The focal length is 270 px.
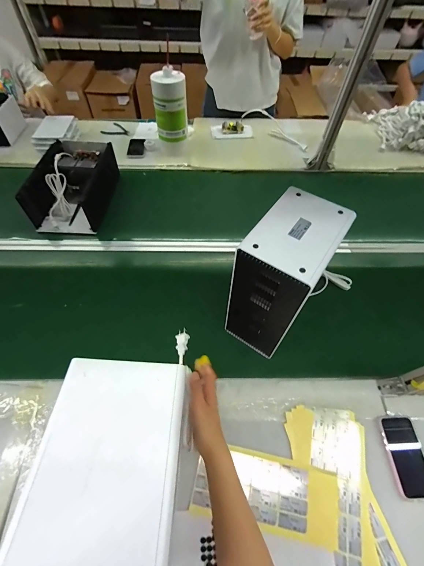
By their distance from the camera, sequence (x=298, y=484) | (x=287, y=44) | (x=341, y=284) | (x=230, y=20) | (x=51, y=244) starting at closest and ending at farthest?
(x=298, y=484) → (x=341, y=284) → (x=51, y=244) → (x=230, y=20) → (x=287, y=44)

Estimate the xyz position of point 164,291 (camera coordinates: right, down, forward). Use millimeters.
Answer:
(-168, 30, 942)

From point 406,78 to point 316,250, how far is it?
1.913m

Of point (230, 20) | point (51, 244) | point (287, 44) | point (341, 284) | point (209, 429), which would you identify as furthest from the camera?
point (287, 44)

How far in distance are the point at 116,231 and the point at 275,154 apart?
2.788ft

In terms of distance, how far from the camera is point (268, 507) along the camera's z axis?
51.7cm

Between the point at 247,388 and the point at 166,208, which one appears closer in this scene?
the point at 247,388

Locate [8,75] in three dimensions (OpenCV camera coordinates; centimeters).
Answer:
(-95.3, -97.2, 125.2)

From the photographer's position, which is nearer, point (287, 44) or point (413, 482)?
point (413, 482)

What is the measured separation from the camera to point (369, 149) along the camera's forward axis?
120.8cm

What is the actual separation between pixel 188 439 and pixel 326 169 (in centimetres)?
112.9

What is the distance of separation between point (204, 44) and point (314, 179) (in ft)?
2.447

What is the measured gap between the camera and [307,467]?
1.815 ft

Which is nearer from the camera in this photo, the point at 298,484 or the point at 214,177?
the point at 298,484

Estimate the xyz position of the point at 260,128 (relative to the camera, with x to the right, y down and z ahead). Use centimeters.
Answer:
(23.6, -75.7, 131.0)

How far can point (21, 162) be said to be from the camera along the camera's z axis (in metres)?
1.117

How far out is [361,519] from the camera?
51.6 centimetres

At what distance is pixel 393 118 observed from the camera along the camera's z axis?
1.259 metres

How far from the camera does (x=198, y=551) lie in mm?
484

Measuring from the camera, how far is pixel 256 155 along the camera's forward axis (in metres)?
1.325

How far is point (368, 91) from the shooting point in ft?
5.281

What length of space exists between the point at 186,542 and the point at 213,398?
28.4cm

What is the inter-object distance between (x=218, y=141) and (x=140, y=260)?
2.470 feet
